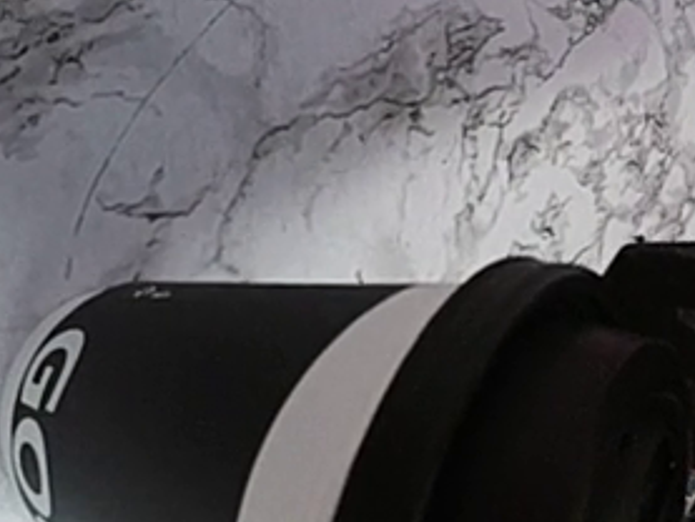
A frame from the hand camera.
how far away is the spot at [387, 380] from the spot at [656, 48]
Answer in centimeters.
39.4 cm
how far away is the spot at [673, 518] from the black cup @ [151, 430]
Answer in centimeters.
8.2 cm
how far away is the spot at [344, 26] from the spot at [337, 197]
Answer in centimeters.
5.1 cm
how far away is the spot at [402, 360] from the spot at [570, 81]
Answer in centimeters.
28.7 cm
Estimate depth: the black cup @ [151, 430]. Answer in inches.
4.9 in
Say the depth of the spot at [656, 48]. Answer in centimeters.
43.3 cm
